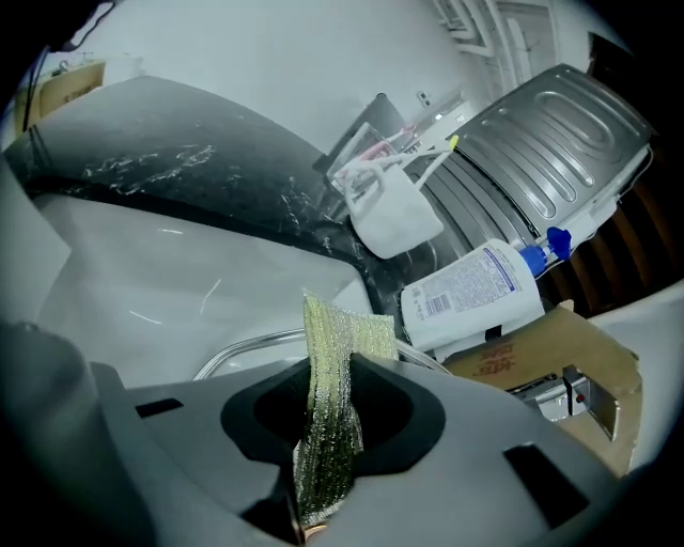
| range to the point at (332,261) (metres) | 0.17 |
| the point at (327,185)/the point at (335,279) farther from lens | point at (327,185) |
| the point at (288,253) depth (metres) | 0.14 |
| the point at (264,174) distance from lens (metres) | 0.13 |
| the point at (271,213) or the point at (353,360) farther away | point at (271,213) |
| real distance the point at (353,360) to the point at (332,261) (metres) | 0.10 |
